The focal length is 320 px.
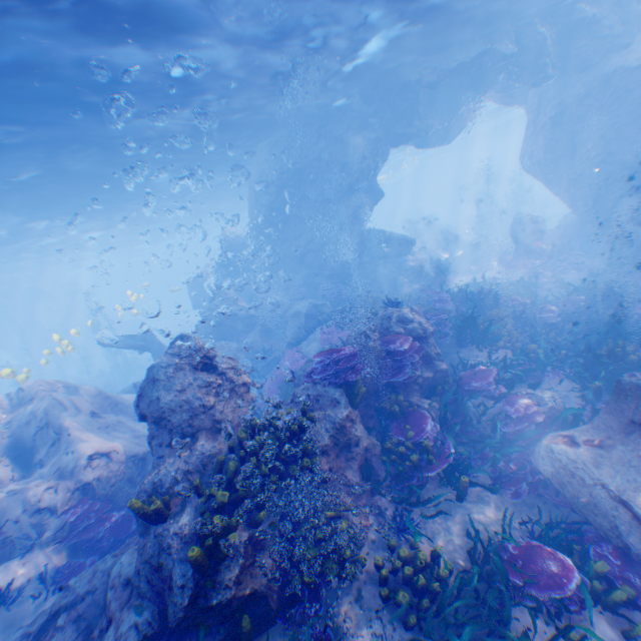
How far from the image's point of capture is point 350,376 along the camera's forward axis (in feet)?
22.9

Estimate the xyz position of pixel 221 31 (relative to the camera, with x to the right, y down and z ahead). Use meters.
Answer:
(-3.05, -8.92, 9.90)

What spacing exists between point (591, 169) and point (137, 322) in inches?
1944

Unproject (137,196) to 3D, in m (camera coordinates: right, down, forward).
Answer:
(-13.47, -9.12, 23.62)

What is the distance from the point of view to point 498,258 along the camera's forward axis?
1155 inches

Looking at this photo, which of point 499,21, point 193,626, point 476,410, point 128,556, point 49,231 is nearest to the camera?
point 193,626

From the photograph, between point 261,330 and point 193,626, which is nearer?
point 193,626

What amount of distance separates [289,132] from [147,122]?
8480mm

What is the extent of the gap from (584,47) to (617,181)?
674 cm

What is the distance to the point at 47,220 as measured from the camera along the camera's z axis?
22.6 meters

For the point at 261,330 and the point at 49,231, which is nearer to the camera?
the point at 261,330

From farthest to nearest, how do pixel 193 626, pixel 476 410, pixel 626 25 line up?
pixel 626 25, pixel 476 410, pixel 193 626

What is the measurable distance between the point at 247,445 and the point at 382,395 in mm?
3871

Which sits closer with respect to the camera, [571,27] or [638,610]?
[638,610]

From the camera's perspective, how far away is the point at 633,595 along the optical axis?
452cm

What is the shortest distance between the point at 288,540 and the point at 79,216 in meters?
27.9

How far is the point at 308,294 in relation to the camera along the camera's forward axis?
2098 centimetres

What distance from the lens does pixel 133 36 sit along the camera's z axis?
29.6 feet

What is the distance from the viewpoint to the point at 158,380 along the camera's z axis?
6.40 meters

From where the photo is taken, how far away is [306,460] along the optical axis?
5297 millimetres

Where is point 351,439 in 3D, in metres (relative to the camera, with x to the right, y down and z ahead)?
(0.63, 2.43, 6.56)

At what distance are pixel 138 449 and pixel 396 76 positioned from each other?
64.7ft

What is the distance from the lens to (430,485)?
671cm
